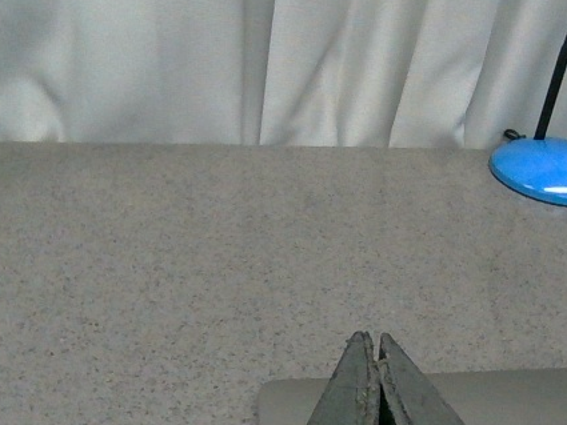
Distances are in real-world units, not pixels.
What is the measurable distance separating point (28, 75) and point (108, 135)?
0.12 m

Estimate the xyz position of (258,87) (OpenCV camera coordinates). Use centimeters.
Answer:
(-2.8, -14.3, 62.6)

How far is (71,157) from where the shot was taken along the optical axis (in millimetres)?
601

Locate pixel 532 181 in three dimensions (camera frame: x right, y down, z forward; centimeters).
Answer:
(27.4, -3.4, 57.1)

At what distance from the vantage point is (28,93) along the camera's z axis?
0.65 meters

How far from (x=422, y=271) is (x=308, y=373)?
156mm

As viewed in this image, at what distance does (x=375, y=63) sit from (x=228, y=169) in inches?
8.46

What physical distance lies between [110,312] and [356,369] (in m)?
0.34

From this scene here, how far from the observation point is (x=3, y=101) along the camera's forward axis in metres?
0.66

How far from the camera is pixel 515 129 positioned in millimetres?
677

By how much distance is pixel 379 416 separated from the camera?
0.260ft

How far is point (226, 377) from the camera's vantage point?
0.34 metres

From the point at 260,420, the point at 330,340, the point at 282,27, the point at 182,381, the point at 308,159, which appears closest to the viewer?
the point at 260,420

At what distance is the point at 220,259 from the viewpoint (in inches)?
17.94

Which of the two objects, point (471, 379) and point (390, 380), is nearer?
point (390, 380)

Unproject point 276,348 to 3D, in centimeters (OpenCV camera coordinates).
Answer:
(-0.5, 9.5, 36.9)

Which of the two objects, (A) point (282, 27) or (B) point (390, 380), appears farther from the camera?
(A) point (282, 27)

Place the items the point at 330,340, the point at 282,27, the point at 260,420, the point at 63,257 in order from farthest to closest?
the point at 282,27, the point at 63,257, the point at 330,340, the point at 260,420

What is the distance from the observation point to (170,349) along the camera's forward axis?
36.4 centimetres

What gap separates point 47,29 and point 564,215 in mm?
595

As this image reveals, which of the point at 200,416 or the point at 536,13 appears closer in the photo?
the point at 200,416

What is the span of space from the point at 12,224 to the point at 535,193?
1.715ft

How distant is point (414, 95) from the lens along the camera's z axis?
626 mm
